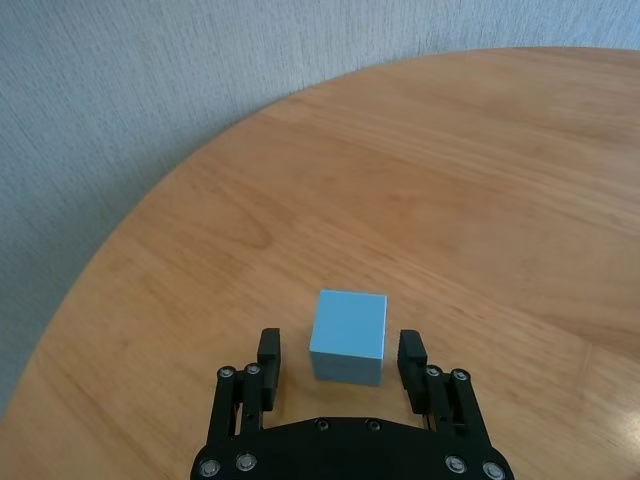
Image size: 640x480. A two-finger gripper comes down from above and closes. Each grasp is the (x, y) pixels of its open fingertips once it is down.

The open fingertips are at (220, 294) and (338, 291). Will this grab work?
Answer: No

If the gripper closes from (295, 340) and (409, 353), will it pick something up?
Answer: Yes

